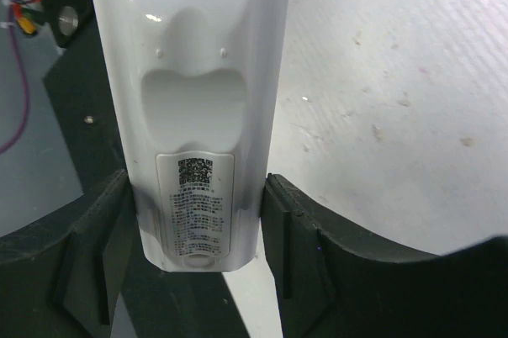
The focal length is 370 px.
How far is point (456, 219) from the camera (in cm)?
19.7
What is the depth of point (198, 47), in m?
0.089
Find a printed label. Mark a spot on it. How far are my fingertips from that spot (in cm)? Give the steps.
Where the fingertips would meet: pixel (197, 180), depth ≈ 14.9 cm
Printed label: pixel (193, 171), depth ≈ 11.4 cm
Ahead = object depth - fingertip depth = 11.4 - 14.9 = -3.5 cm
Right of the fingertips ≈ 0.0 cm
Down from the fingertips ≈ -0.7 cm
Total distance = √(ahead² + right² + down²) = √((-3.5)² + 0.0² + (-0.7)²) = 3.6 cm
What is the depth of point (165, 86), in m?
0.096
